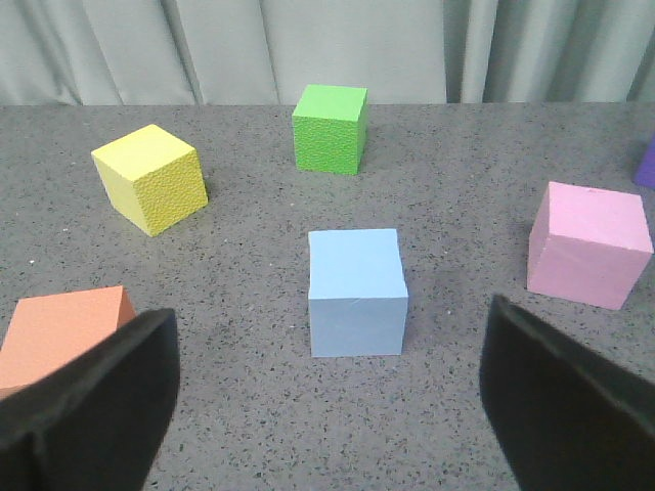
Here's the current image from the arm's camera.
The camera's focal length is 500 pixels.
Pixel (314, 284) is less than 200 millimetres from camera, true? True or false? false
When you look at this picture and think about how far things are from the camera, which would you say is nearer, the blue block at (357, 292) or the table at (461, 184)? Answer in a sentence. Between the blue block at (357, 292) and the table at (461, 184), the one more in the foreground is the blue block.
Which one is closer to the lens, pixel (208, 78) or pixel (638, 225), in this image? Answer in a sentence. Pixel (208, 78) and pixel (638, 225) differ in depth, and the closer of them is pixel (638, 225).
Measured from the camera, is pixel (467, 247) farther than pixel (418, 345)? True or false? true
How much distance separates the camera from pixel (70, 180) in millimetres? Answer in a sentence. Seen from the camera, pixel (70, 180) lies at a depth of 486 millimetres.
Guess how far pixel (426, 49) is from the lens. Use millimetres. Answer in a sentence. The range from the camera to pixel (426, 49) is 547 millimetres.
